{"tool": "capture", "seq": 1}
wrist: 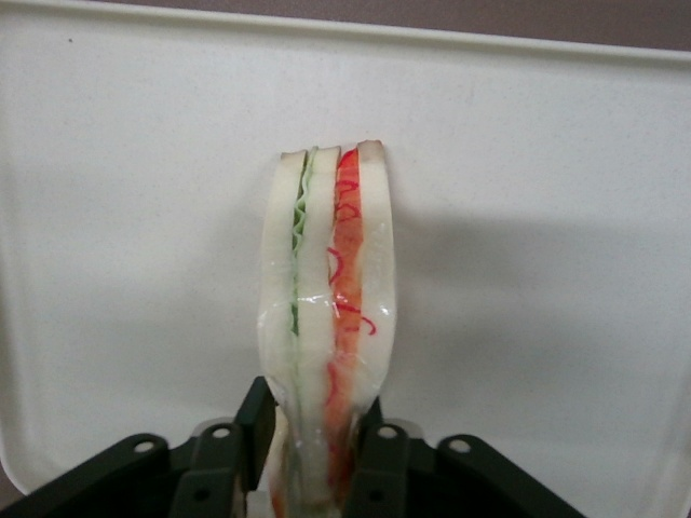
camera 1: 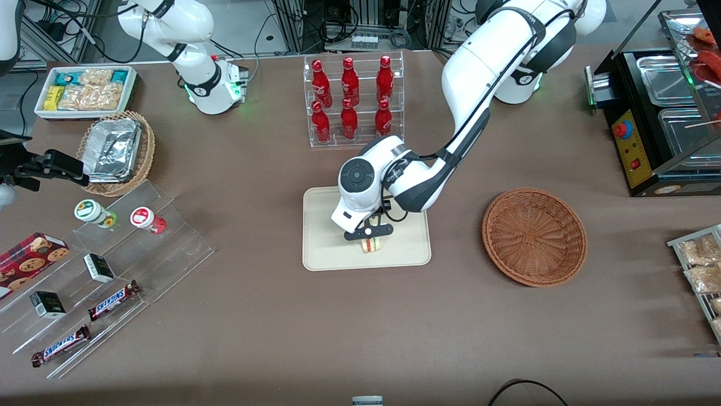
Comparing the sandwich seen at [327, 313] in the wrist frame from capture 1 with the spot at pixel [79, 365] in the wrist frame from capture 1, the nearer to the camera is the sandwich seen at [327, 313] in the wrist frame from capture 1.
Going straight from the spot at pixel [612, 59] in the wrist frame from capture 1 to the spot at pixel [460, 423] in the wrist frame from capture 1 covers 7.3 inches.
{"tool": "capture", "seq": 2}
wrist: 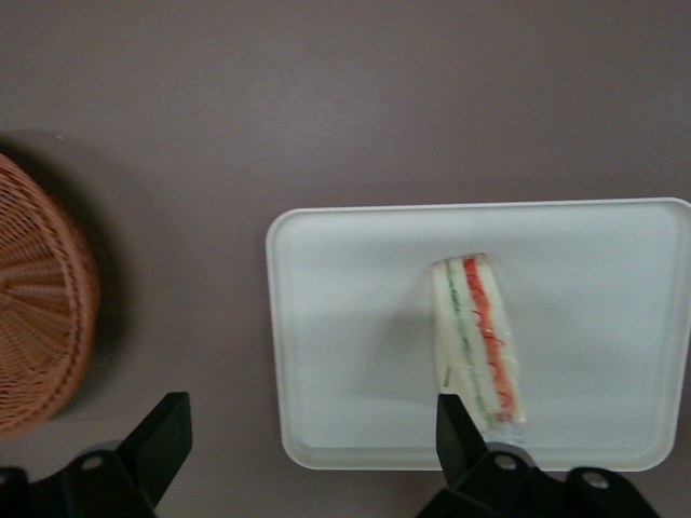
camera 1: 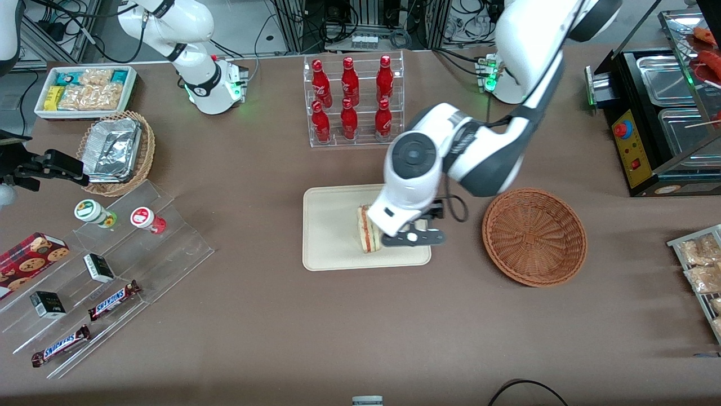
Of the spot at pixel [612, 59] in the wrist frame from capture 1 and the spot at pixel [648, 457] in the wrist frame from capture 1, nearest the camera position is the spot at pixel [612, 59] in the wrist frame from capture 1.
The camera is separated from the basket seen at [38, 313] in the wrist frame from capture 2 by 15.9 inches.
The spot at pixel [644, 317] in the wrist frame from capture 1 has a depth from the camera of 8.0 inches.
